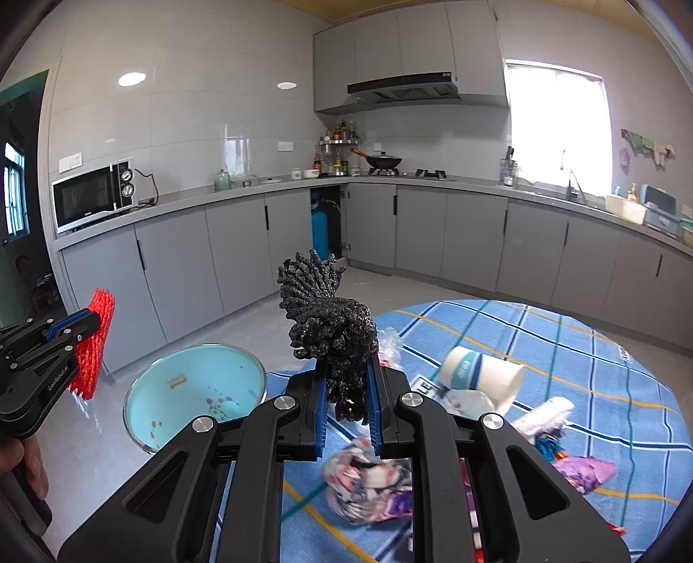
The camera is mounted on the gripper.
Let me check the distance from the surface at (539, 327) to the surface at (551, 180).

200.9cm

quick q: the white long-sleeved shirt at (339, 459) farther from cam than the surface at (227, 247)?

I don't see any white long-sleeved shirt in this image.

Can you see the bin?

yes

